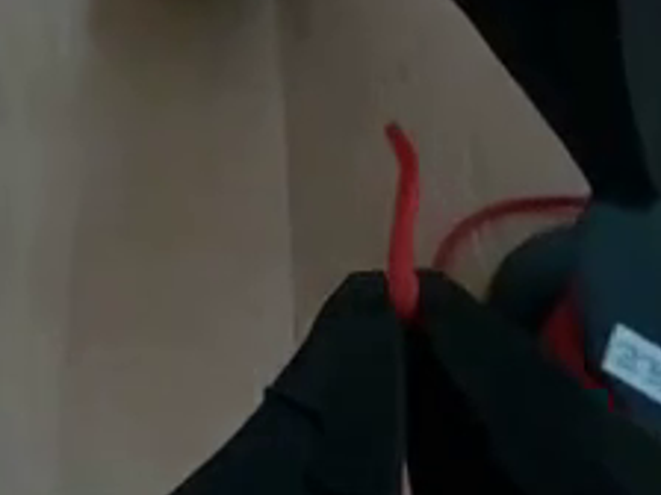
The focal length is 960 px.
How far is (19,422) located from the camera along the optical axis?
0.172 m

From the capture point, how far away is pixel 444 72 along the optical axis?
225 millimetres

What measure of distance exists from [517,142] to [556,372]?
14.8 centimetres

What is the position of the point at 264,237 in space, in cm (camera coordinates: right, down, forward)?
(-1.4, -0.2, 19.7)

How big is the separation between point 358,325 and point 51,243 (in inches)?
4.54

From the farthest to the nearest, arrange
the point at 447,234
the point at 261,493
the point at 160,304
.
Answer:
the point at 447,234 → the point at 160,304 → the point at 261,493

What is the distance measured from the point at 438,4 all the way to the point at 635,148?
3.05 inches

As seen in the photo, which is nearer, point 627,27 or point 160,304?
point 627,27

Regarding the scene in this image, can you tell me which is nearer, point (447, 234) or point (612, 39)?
point (612, 39)

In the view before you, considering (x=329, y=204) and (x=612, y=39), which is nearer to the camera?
(x=612, y=39)

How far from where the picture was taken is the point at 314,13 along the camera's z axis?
22.4 centimetres

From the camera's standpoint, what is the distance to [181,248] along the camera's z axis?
0.192 metres

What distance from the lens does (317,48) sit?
220 mm

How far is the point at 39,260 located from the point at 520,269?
96 millimetres

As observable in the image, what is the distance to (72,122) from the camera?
0.199 metres

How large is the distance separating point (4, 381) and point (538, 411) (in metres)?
0.127

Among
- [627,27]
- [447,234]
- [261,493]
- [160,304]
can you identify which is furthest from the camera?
[447,234]

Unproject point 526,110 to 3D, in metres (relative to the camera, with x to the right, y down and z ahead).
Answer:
(0.046, -0.033, 0.225)

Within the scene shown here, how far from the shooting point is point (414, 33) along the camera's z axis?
22.8 cm

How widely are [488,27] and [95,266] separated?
88mm

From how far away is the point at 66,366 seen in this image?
17.8cm

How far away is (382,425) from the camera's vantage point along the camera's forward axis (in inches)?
2.73

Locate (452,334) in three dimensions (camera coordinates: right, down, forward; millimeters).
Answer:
(11, 7, 86)
